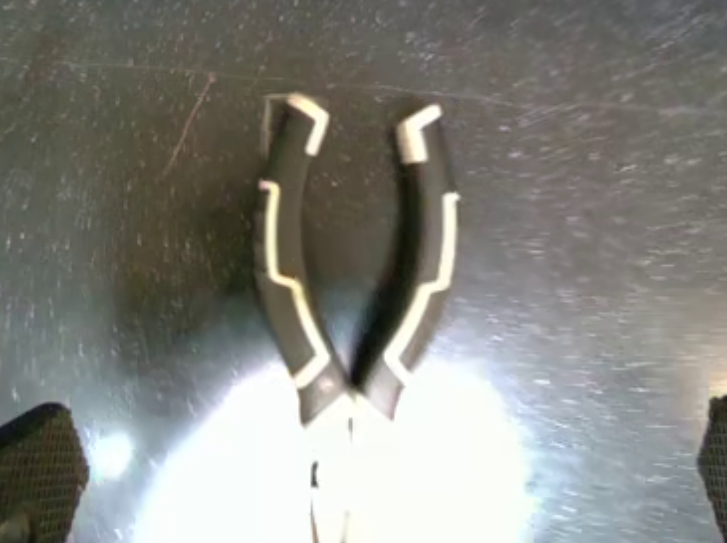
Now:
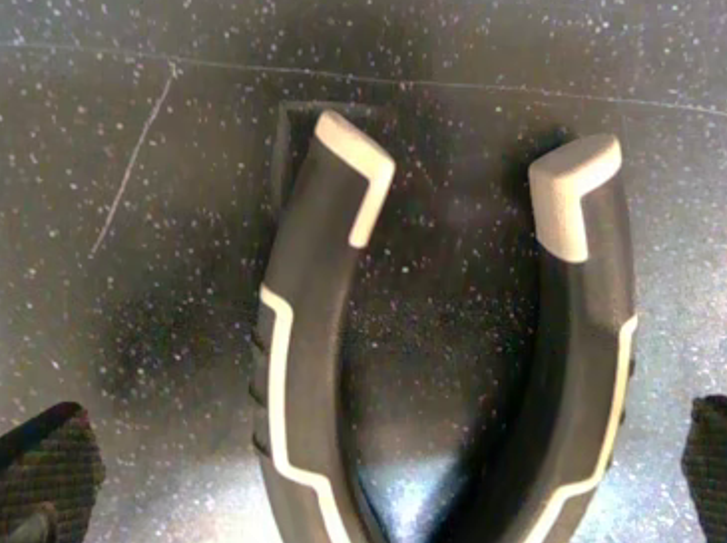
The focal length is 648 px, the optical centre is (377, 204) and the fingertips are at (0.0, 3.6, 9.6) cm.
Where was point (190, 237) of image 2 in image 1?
[218, 167]
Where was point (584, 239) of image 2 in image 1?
[423, 150]
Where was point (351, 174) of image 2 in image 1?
[306, 117]
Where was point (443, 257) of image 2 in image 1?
[355, 177]
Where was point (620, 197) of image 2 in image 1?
[441, 133]
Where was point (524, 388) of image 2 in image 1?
[404, 249]
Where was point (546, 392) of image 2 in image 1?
[413, 240]
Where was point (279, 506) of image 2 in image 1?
[269, 301]
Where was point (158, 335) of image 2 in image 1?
[198, 224]
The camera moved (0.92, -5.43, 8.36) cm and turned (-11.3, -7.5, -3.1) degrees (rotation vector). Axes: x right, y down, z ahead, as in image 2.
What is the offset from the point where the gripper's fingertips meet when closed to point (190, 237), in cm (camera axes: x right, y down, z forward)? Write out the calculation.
Match in image 1: (218, 167)
Lens distortion: small
With the camera's turn undone = (218, 167) rotated by (11.3, 7.5, 3.1) degrees = (308, 31)
Disparity in y = 31 - 237 = -206 px
Pixels from centre = 31 - 204 = -173 px
Depth = (focal length × move down - pixels from centre × move ahead) / disparity = (648 × (-5.43) - (-173) × 8.36) / (-206) = (-3518.64 - (-1446.28)) / (-206) = -2072.36 / (-206) = 10.1 cm
Right of the camera = (x - centre x) × depth / focal length = (190 - 377) × 10.1 / 648 = -2.9 cm
Down from the camera = (y - centre y) × depth / focal length = (237 - 204) × 10.1 / 648 = 0.5 cm
From the fingertips = (right, down, depth) - fingertips = (-2.9, 0.5, 10.1) - (0.0, 3.6, 9.6) = (-2.9, -3.1, 0.5) cm
Between the fingers? no
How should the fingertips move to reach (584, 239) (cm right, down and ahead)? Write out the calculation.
Match in image 1: (423, 150)
Lens distortion: small
With the camera's turn undone = (423, 150) rotated by (11.3, 7.5, 3.1) degrees = (520, 20)
Disparity in y = 20 - 239 = -219 px
Pixels from centre = 20 - 204 = -184 px
Depth = (focal length × move down - pixels from centre × move ahead) / disparity = (648 × (-5.43) - (-184) × 8.36) / (-219) = (-3518.64 - (-1538.24)) / (-219) = -1980.4 / (-219) = 9.0 cm
Right of the camera = (x - centre x) × depth / focal length = (584 - 377) × 9.0 / 648 = 2.9 cm
Down from the camera = (y - centre y) × depth / focal length = (239 - 204) × 9.0 / 648 = 0.5 cm
From the fingertips = (right, down, depth) - fingertips = (2.9, 0.5, 9.0) - (0.0, 3.6, 9.6) = (2.9, -3.1, -0.6) cm
Between the fingers? no
